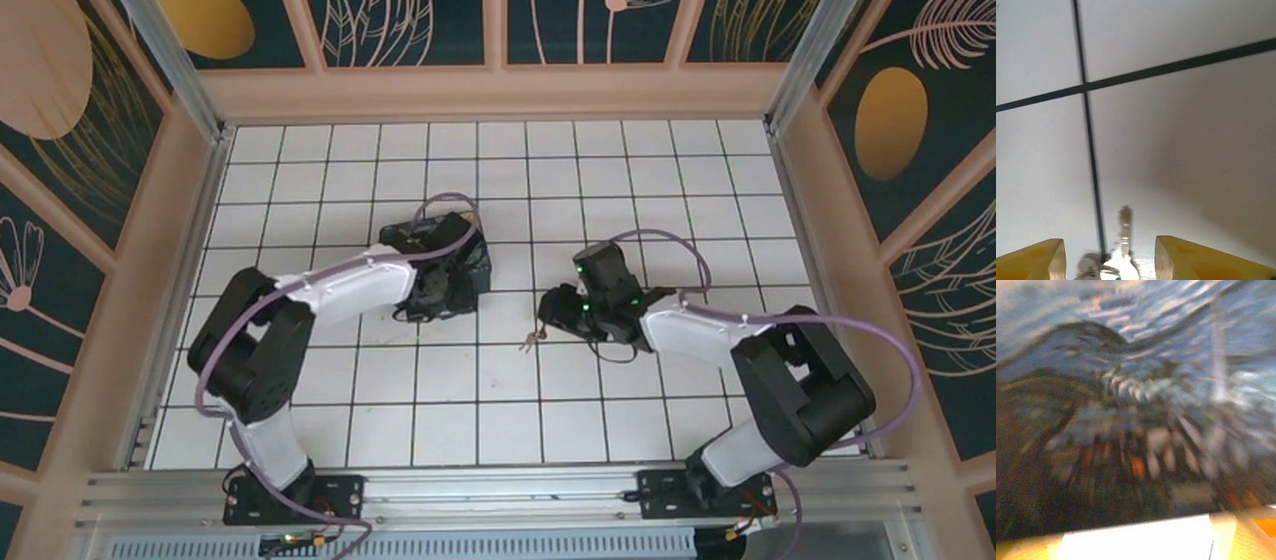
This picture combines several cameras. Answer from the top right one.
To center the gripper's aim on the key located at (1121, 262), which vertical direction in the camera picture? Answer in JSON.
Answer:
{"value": "down"}
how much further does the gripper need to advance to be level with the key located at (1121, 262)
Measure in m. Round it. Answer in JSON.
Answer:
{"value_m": 0.02}
